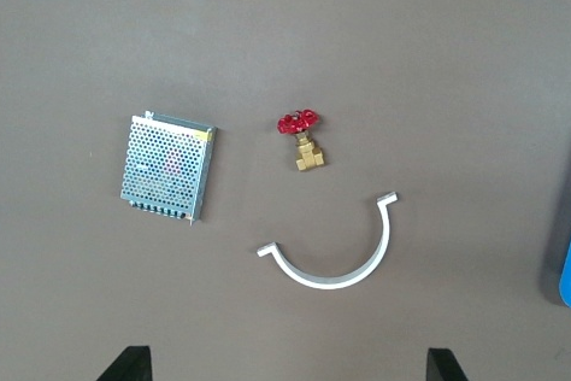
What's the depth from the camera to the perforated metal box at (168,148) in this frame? I'd say 59.6 cm.
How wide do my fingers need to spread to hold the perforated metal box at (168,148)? 10.5 cm
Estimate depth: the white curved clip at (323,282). The camera is 63.1 cm from the white curved clip at (323,282).
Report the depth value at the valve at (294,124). Close to 57.3 cm.
